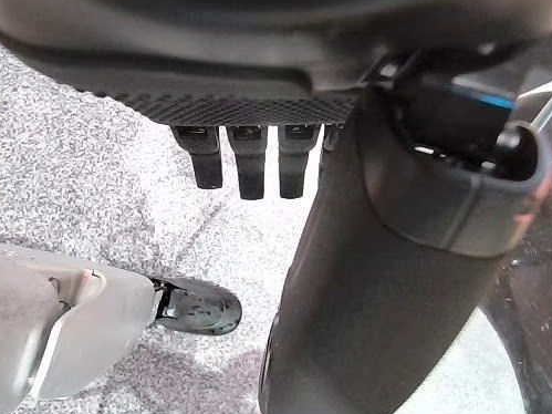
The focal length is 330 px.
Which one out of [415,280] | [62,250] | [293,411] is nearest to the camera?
[415,280]

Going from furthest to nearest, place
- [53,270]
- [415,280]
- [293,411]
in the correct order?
[53,270] → [293,411] → [415,280]

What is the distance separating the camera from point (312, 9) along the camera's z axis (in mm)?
46

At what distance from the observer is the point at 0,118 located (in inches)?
17.61

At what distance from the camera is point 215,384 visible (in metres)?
0.44

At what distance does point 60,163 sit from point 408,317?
511 millimetres

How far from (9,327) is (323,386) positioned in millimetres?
108

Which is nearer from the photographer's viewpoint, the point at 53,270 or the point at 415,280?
the point at 415,280

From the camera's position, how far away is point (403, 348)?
60 mm

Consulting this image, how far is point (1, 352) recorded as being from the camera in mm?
106

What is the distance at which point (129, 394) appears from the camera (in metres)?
0.41

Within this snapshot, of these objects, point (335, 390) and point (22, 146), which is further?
point (22, 146)

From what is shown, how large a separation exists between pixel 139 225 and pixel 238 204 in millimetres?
142

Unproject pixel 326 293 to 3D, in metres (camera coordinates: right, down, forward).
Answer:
(0.009, 0.016, 0.060)

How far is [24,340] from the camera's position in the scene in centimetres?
12.2

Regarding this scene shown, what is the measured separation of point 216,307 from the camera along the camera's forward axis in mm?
440

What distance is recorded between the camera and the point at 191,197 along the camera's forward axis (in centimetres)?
49.1

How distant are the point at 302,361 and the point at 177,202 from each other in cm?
44.2

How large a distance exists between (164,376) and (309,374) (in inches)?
17.02

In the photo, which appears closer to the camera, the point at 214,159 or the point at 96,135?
the point at 214,159

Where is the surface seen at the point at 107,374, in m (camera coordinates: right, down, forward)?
(-0.212, 0.211, 0.413)

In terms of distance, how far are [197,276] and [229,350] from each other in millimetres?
111

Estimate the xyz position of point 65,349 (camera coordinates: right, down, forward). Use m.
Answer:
(-0.093, 0.063, 0.145)
